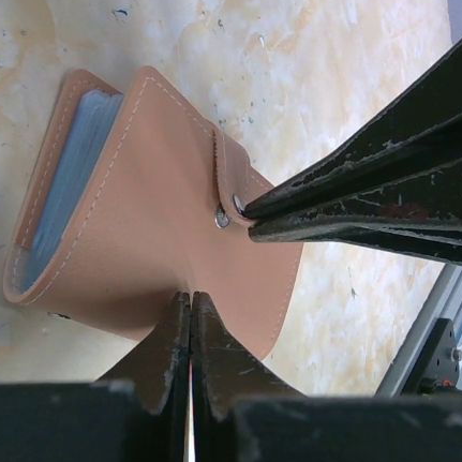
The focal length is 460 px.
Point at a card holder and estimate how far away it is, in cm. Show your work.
Location: (153, 242)
Edges: (130, 336), (198, 114)
Size in the image = sqrt((198 - 130)^2 + (336 - 114)^2) = 232 px
Real size ≈ 7.3 cm
Distance from the camera = focal length * real size / size in the image = 460 * 7.3 / 232 = 14.5 cm
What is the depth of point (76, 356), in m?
0.149
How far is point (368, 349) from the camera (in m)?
0.314
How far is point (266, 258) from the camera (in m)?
0.176
